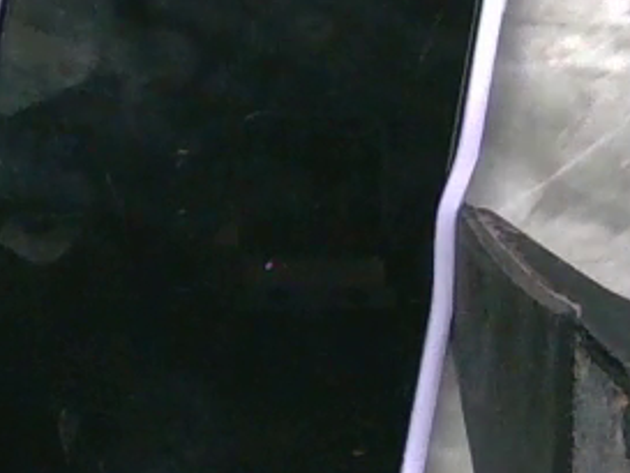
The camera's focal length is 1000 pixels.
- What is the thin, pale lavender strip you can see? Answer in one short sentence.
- It looks like the pale rim along the side of a large, dark, glossy object.
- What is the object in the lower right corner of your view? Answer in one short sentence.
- It looks like one of my dark gripper fingers.
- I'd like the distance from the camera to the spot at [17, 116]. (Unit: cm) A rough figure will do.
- The camera is 15 centimetres from the spot at [17, 116].
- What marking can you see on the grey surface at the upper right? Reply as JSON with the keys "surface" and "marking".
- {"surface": "grey surface at the upper right", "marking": "pale diagonal streak"}
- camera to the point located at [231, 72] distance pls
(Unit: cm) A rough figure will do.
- I'd say 15 centimetres.
